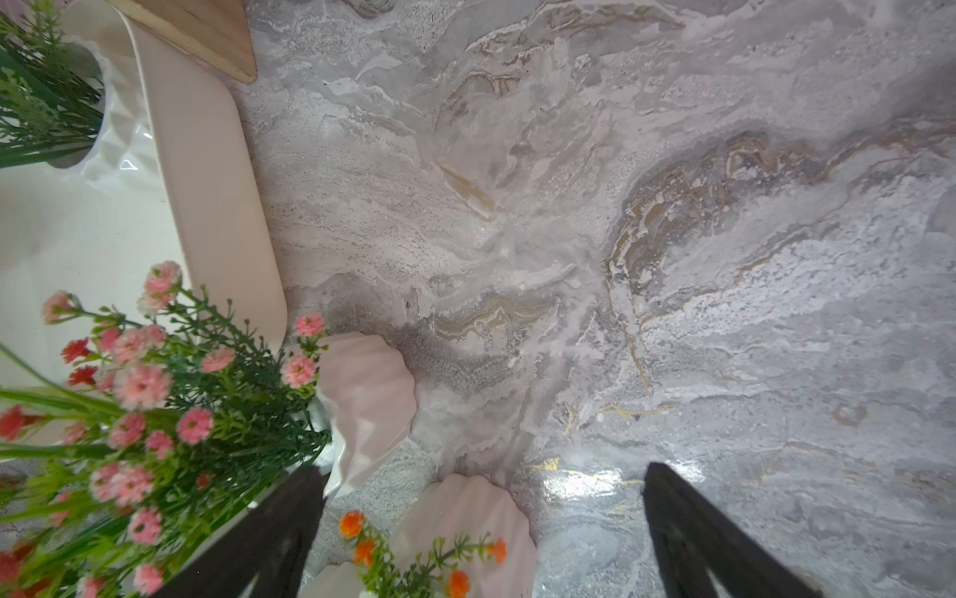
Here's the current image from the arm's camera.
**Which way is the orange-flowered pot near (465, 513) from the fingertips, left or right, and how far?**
Left 0.9 cm.

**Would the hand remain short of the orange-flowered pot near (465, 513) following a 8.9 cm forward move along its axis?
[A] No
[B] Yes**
[A]

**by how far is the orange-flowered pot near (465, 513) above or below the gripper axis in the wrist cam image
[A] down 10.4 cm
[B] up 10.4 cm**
[A]

